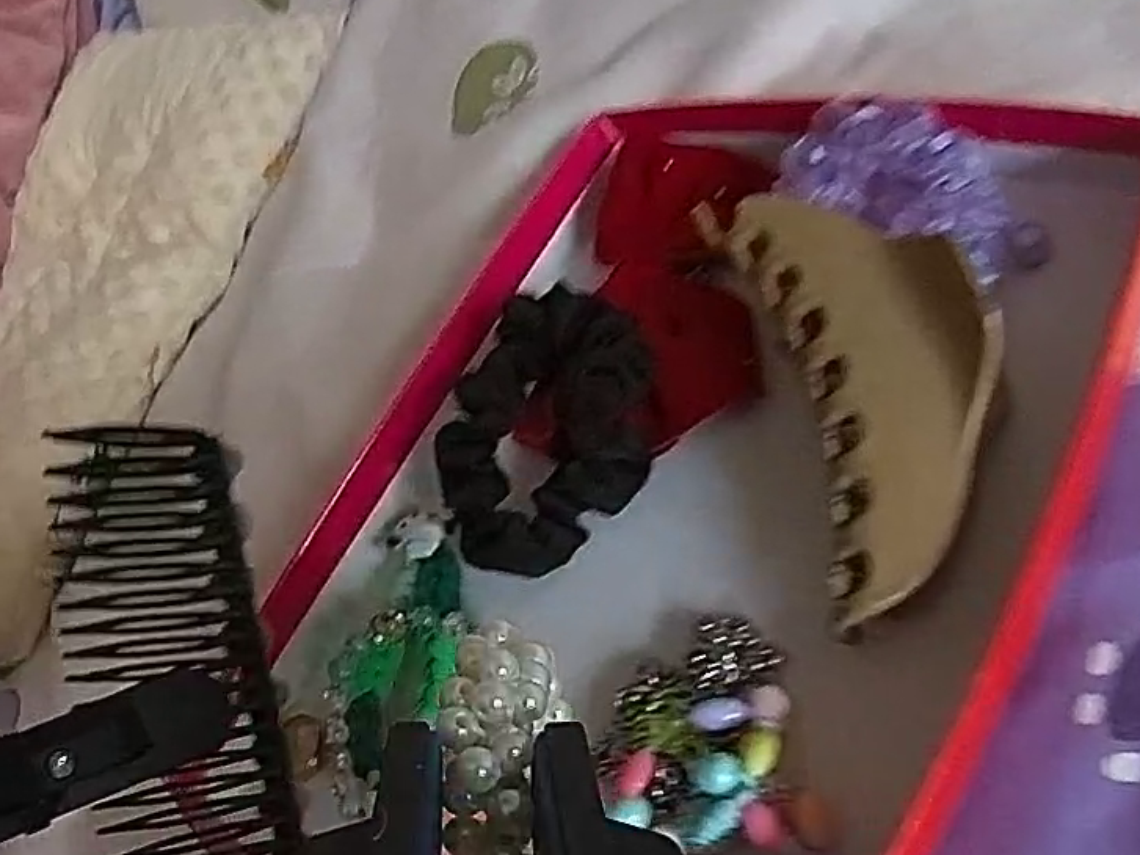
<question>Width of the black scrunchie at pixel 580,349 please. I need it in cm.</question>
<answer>Somewhere near 6.4 cm.</answer>
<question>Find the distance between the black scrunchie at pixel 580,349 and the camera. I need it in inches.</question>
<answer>It's 10.7 in away.</answer>
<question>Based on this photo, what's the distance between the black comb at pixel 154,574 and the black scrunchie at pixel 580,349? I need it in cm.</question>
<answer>My estimate is 13.4 cm.</answer>
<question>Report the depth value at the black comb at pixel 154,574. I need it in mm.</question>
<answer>Around 208 mm.</answer>
